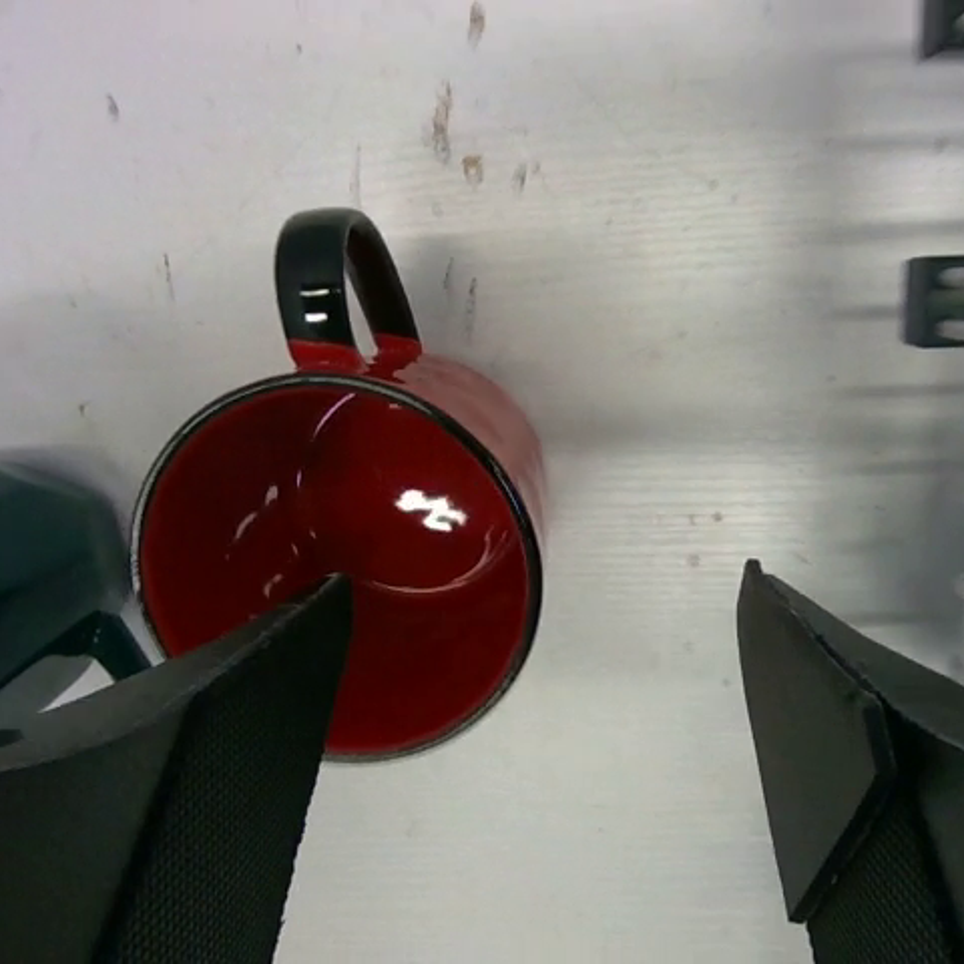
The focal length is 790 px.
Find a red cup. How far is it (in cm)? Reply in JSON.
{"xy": [388, 470], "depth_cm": 24.4}
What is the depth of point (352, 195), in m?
0.226
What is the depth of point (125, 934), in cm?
7.7
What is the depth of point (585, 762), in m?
0.274
